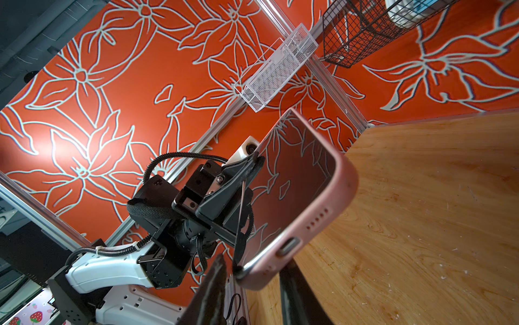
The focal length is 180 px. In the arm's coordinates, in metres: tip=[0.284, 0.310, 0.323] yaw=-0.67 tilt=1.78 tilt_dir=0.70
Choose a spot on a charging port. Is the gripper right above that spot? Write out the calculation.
Charging port: pixel (288, 246)
Spot straight below the gripper: (251, 261)
Offset right in the image ≈ 0.025 m
Offset up in the image ≈ -0.021 m (measured in the arm's xy plane; from this camera angle, the point appears above the landing spot)
Image right, in the arm's axes = (cos(yaw), sin(yaw)) = (cos(-0.67), sin(-0.67)) = (0.784, -0.621)
Image up, in the arm's axes = (-sin(yaw), cos(yaw)) = (0.621, 0.784)
Move = offset right × image right + offset up × image up = 0.025 × (0.784, -0.621) + (-0.021) × (0.621, 0.784) = (0.007, -0.032) m
New position = tip + move = (0.284, 0.310) + (0.007, -0.032) = (0.291, 0.278) m
Length of the move = √(0.007² + (-0.032)²) = 0.033 m
Lined up (within 0.02 m)? 0.033 ≥ 0.02, so no
